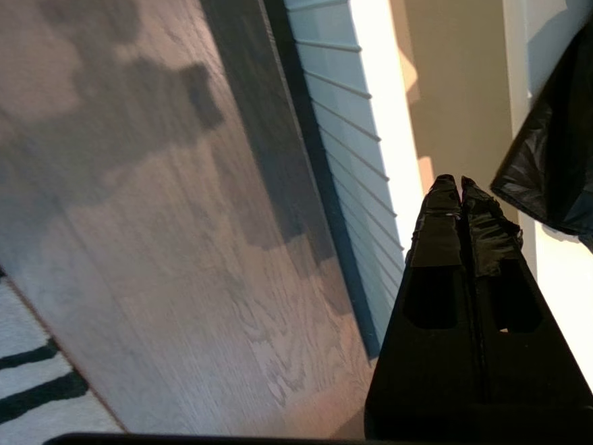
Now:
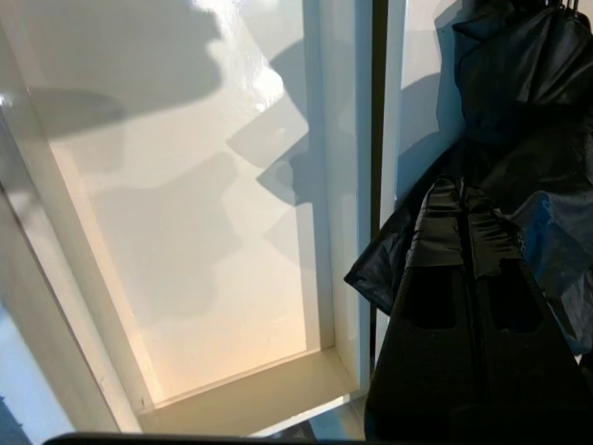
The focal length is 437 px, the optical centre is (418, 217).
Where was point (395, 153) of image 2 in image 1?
[523, 39]
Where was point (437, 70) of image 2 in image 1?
out of view
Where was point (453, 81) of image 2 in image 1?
out of view
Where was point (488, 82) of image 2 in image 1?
out of view
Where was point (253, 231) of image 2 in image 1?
hidden
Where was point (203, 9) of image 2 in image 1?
out of view
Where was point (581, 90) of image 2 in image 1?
out of view
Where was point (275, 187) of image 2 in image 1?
hidden
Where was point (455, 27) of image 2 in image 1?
out of view
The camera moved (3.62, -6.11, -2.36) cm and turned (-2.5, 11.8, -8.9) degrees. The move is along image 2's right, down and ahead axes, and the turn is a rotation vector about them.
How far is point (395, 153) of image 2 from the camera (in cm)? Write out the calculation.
Match in image 1: (523, 39)
Lens distortion: small
Without the rotation = (523, 39) rotated by (2.5, -11.8, 8.9) degrees = (459, 34)
Disparity in y = 34 - 153 = -119 px
Pixels from centre = 34 - 217 = -183 px
Depth = (focal length · move down - pixels from centre · move ahead) / disparity = (437 · (-6.11) - (-183) · (-2.36)) / (-119) = (-2670.07 - 431.88) / (-119) = -3101.95 / (-119) = 26.1 cm
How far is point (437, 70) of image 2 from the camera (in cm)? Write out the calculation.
Match in image 1: out of view, so can't triangulate
Estimated depth ≈ 24.3 cm
